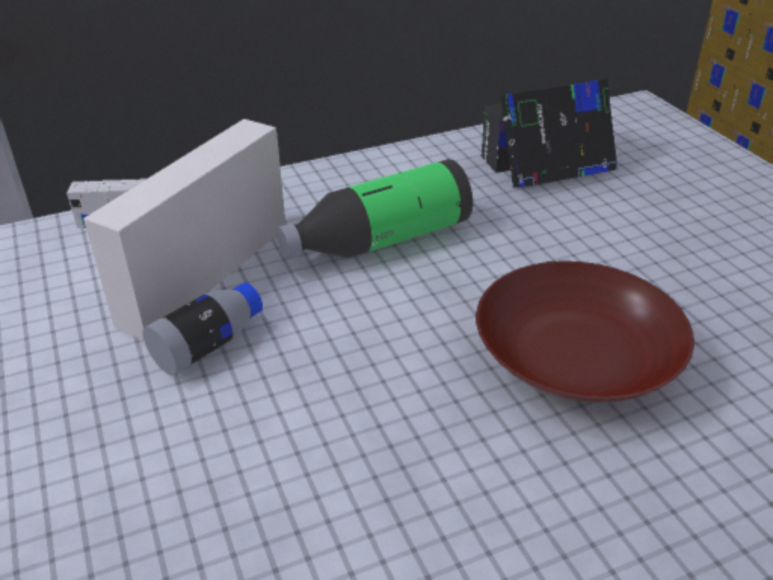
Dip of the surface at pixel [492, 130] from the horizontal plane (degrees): 89
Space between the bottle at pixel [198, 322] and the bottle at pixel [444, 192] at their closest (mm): 62
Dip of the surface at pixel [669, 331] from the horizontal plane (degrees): 46
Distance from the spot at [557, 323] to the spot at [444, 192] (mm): 179
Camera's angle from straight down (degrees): 52
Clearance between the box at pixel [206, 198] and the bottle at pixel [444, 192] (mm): 31
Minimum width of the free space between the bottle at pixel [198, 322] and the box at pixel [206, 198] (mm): 20
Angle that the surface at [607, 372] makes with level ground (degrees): 0
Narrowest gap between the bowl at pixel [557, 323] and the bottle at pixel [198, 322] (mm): 186
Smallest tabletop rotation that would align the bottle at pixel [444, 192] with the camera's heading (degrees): 62
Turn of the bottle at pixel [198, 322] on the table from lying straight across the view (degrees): 47
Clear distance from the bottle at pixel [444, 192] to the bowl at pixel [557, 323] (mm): 113
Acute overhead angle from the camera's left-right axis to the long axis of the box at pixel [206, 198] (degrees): 60
